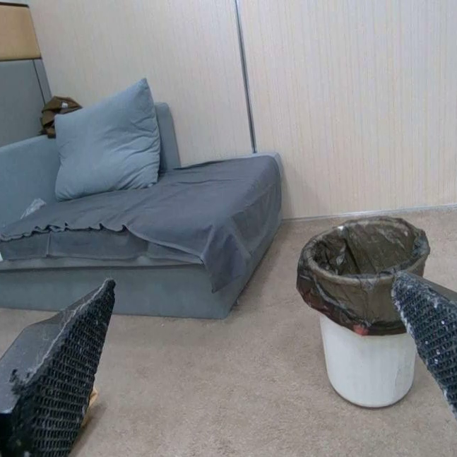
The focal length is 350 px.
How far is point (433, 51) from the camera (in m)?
1.30
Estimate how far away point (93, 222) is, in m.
1.25
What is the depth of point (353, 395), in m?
0.76
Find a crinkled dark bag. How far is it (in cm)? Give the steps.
Location: (348, 263)
Opposite edges: (341, 325), (376, 217)
Size in the image = √((376 - 341)² + (325 - 217)²) = 114 px
True size ≈ 25.2 cm
Distance = focal length · true size / size in the image = 350 · 25.2 / 114 = 77.4 cm
